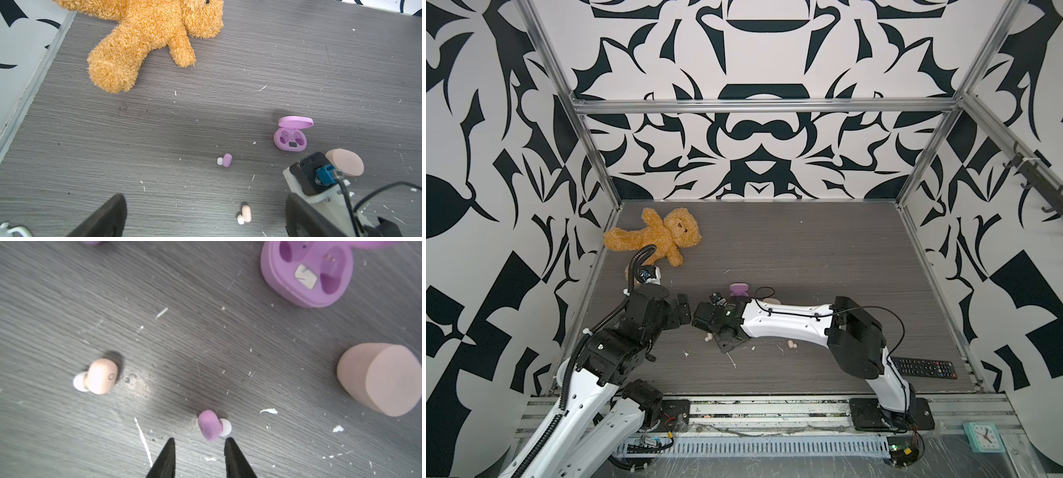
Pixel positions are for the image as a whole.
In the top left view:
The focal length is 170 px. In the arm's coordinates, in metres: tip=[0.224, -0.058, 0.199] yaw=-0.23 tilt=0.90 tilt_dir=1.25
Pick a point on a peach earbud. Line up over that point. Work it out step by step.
Peach earbud: pixel (245, 214)
Going straight down, the gripper lands at: (188, 196)
Offset right in the image ≈ 0.089 m
Offset up in the image ≈ -0.025 m
Image right, in the arm's axes = (cos(yaw), sin(yaw)) = (cos(-0.23), sin(-0.23)) = (0.974, -0.228)
Image up, in the arm's axes = (-sin(yaw), cos(yaw)) = (0.228, 0.974)
Move = offset right × image right + offset up × image up = 0.089 × (0.974, -0.228) + (-0.025) × (0.228, 0.974) = (0.081, -0.045) m
Target = tip + move = (0.224, -0.058) + (0.081, -0.045) = (0.305, -0.103) m
Distance to move = √(0.081² + (-0.045)²) = 0.093 m
Lined up before the move (within 0.02 m)? 0.093 ≥ 0.02, so no
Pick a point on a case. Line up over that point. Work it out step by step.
Case: pixel (292, 135)
Going straight down, the gripper lands at: (188, 196)
Offset right in the image ≈ 0.189 m
Offset up in the image ≈ 0.095 m
Image right, in the arm's axes = (cos(yaw), sin(yaw)) = (cos(-0.23), sin(-0.23)) = (0.974, -0.228)
Image up, in the arm's axes = (-sin(yaw), cos(yaw)) = (0.228, 0.974)
Move = offset right × image right + offset up × image up = 0.189 × (0.974, -0.228) + 0.095 × (0.228, 0.974) = (0.206, 0.049) m
Target = tip + move = (0.224, -0.058) + (0.206, 0.049) = (0.430, -0.009) m
Distance to move = √(0.206² + 0.049²) = 0.212 m
Lined up before the move (within 0.02 m)? 0.212 ≥ 0.02, so no
